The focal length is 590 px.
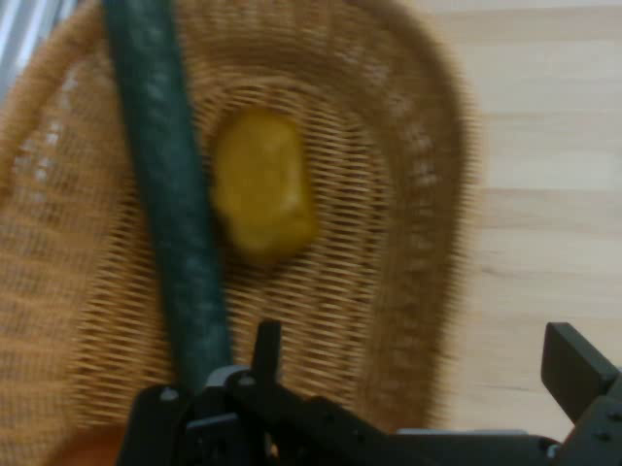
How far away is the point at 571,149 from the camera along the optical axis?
13.29 inches

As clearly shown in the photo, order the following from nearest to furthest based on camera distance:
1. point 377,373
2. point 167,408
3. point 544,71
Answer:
point 167,408
point 377,373
point 544,71

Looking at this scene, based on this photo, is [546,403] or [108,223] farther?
[108,223]

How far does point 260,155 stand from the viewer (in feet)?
0.979

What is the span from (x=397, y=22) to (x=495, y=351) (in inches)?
7.23

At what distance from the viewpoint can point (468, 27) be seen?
36.8 cm

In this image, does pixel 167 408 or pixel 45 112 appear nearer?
pixel 167 408

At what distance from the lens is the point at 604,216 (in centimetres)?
32.5

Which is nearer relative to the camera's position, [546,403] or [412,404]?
[412,404]

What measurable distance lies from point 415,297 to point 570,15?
20.5 centimetres

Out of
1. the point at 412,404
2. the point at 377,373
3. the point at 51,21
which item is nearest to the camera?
the point at 412,404

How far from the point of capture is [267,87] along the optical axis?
0.361 meters

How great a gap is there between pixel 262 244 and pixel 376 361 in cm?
8.6

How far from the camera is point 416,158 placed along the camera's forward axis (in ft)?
1.085

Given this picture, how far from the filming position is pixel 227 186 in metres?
0.298

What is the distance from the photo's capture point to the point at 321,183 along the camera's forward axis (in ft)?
1.115

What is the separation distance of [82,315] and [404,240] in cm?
19.2

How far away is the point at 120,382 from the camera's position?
336 millimetres

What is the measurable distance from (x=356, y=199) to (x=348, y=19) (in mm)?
101

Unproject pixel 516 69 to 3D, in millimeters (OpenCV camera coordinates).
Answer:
(123, -98, 356)

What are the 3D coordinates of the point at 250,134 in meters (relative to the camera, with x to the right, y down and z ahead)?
(-0.031, -0.050, 0.302)

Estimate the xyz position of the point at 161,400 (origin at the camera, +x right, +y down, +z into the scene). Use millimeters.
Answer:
(-30, 34, 120)
